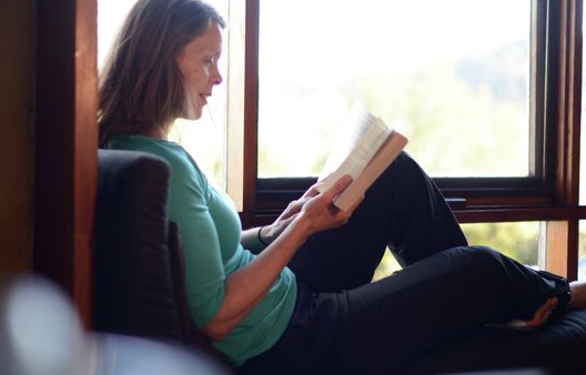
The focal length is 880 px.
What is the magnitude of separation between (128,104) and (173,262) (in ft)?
1.41

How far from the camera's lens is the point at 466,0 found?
3130 mm

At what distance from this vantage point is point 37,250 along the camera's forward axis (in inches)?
62.1

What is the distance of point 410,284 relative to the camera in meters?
1.94

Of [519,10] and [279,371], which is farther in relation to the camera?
[519,10]

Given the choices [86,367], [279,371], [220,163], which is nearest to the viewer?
[86,367]

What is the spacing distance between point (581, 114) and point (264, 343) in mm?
1846

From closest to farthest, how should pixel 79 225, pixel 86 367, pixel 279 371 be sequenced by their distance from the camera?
pixel 86 367 < pixel 79 225 < pixel 279 371

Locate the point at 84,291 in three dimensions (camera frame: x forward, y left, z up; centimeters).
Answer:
(153, 36, -18)

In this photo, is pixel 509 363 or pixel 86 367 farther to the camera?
pixel 509 363

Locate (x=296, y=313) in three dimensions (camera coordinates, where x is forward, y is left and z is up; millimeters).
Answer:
(1890, -8, -270)

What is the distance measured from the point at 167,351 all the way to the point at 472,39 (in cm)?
248

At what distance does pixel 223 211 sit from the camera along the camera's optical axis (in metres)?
1.84

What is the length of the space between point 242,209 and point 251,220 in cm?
4

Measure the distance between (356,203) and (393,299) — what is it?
23 centimetres

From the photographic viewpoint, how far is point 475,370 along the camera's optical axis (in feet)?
6.19

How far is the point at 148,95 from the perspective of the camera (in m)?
1.83

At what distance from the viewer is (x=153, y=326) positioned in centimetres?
149

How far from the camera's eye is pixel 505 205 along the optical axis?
317cm

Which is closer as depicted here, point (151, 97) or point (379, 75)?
point (151, 97)

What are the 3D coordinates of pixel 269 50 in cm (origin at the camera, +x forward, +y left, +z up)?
(283, 8, 44)

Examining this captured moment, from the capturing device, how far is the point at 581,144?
10.7ft

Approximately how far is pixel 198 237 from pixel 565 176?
1.95 meters
